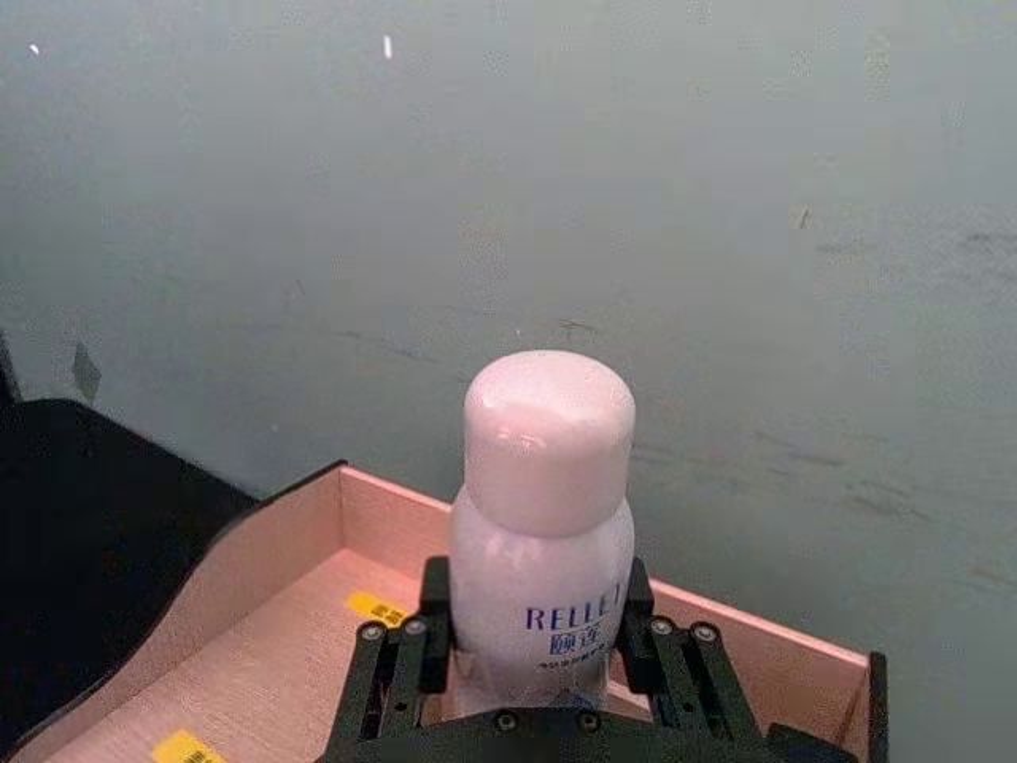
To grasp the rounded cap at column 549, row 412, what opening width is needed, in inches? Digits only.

1.2

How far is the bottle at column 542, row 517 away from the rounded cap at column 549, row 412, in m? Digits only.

0.021

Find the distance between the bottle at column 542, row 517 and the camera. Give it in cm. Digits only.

11.8

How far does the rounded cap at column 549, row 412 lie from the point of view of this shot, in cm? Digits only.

11.3

